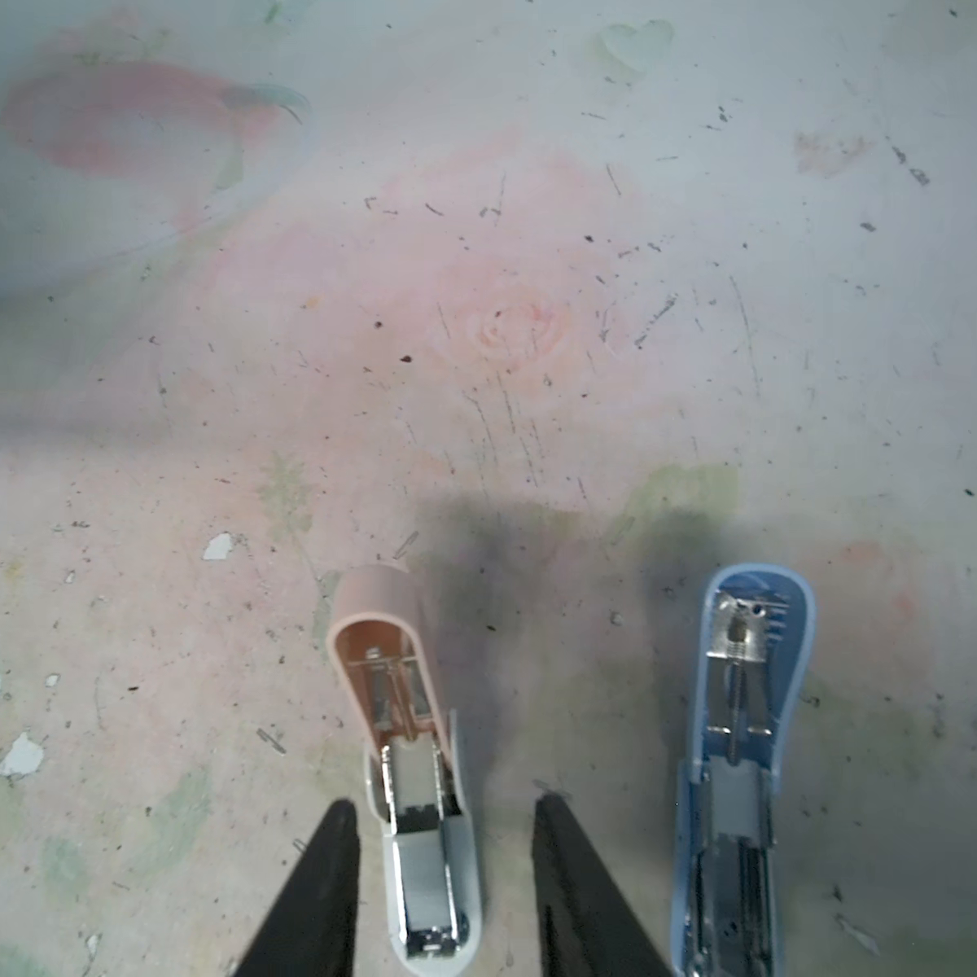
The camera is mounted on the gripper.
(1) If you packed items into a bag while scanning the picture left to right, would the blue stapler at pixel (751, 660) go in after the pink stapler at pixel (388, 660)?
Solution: Yes
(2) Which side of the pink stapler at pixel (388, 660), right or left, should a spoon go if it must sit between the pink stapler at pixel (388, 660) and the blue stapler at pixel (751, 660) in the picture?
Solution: Right
